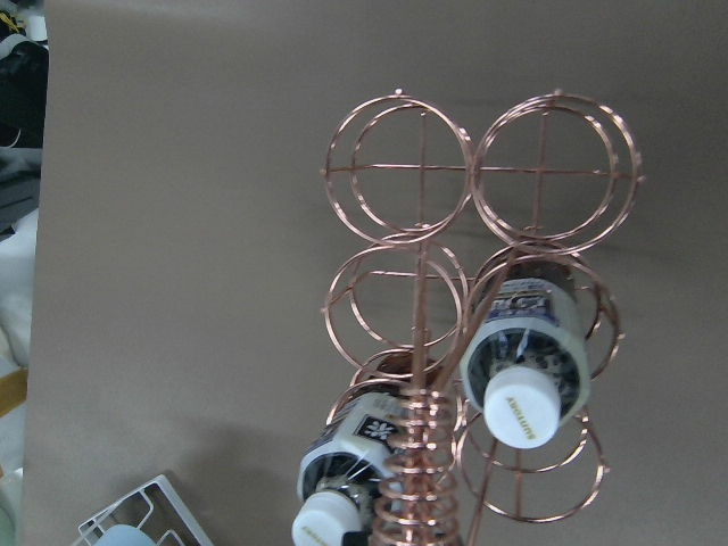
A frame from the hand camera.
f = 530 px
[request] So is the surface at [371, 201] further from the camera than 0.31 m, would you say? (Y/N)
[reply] Y
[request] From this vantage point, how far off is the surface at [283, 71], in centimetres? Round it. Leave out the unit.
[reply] 50
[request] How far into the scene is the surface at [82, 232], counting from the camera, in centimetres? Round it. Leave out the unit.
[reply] 57
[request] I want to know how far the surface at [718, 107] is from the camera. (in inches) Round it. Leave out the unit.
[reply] 17
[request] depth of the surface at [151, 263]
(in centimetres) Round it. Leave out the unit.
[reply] 56
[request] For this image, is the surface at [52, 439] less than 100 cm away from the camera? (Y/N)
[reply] Y
